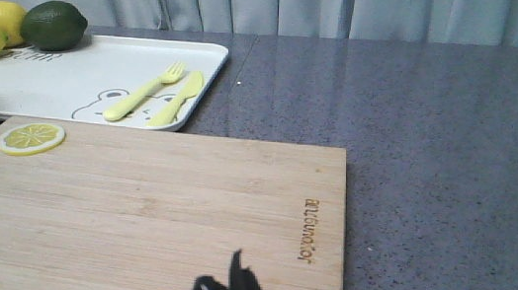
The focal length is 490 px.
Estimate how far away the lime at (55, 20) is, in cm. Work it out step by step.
True size ≈ 7.3 cm
Opposite edges: (42, 49), (65, 2)
Apparent size = √((65 - 42)² + (49 - 2)²) = 52 px
Depth = focal length × true size / apparent size = 490 × 7.3 / 52 = 68.8 cm
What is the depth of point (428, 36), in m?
0.716
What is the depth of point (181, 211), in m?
0.356
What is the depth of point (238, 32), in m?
0.773
